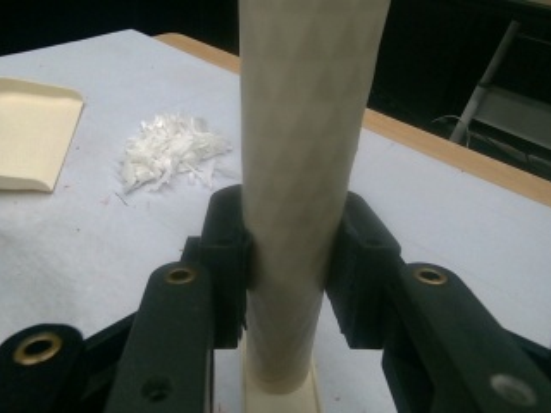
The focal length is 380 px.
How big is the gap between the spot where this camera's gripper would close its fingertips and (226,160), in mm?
281

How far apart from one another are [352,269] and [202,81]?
19.64 inches

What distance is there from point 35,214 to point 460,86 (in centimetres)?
168.2

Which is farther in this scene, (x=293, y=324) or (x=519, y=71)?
(x=519, y=71)

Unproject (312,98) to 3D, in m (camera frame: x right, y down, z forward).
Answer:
(0.006, -0.018, 0.064)

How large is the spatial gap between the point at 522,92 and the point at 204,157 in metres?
1.475

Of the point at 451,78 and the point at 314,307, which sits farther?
the point at 451,78

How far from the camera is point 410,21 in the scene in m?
1.682

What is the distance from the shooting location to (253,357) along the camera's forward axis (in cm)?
12.7

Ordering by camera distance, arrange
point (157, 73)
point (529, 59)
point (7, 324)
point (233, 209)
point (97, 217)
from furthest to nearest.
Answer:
point (529, 59) > point (157, 73) > point (97, 217) > point (7, 324) > point (233, 209)

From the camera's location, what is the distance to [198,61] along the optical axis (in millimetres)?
581

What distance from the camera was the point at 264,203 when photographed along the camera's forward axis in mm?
79

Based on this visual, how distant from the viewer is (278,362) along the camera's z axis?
0.120m

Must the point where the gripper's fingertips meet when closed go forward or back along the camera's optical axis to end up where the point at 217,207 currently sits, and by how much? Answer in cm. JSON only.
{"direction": "back", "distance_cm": 2.0}

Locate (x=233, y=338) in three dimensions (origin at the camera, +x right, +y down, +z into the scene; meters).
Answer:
(-0.009, 0.029, 0.081)

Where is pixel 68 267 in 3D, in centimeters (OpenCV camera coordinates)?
(-14.8, 4.4, 25.8)

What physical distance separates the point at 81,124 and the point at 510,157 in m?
1.878

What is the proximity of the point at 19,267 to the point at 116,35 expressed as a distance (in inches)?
20.21

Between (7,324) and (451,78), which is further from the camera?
(451,78)

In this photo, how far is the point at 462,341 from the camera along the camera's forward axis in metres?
0.056

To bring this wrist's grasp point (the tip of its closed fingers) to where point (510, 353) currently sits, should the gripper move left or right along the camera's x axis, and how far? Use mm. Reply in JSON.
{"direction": "right", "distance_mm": 31}

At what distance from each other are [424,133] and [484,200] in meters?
0.163

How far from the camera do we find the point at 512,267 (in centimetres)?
31.6

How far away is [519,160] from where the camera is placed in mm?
1762

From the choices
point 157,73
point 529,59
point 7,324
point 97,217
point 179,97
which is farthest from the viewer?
point 529,59

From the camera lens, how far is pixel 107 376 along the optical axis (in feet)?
0.206

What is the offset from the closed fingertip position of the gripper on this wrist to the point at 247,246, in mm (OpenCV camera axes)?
(-8, 3, -26)
